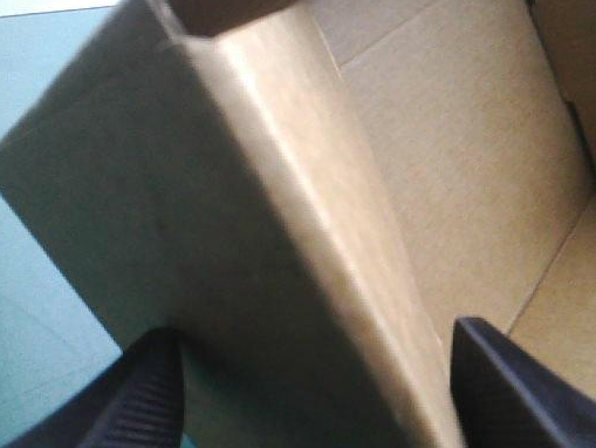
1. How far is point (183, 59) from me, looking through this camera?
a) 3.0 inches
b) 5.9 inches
a)
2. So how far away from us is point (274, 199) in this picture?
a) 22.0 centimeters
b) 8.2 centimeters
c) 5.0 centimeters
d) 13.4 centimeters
b)
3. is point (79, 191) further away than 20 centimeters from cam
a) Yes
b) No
b)
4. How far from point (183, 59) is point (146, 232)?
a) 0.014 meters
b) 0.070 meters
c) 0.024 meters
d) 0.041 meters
d)
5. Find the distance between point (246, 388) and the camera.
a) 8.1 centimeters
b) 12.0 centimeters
b)
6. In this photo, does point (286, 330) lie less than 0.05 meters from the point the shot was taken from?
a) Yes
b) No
b)
